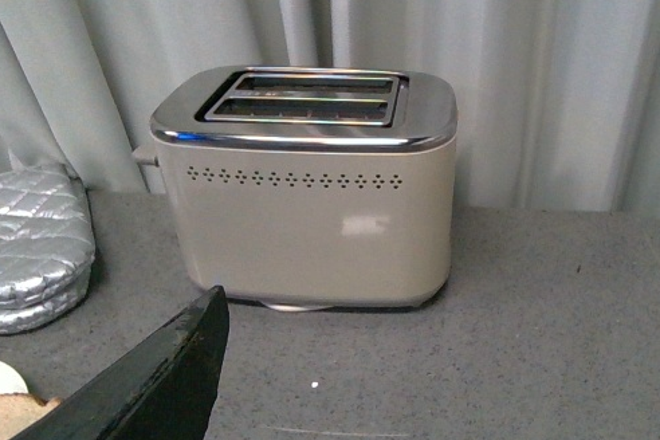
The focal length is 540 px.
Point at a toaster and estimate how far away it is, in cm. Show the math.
Location: (309, 175)
Edges: (165, 187), (452, 187)
Size in pixels = 452 - 165 = 287 px
True size ≈ 23.6 cm
Distance = focal length · true size / size in pixels = 540 · 23.6 / 287 = 44.4 cm
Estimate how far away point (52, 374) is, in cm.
43.7
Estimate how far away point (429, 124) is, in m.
0.417
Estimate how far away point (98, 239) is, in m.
0.592
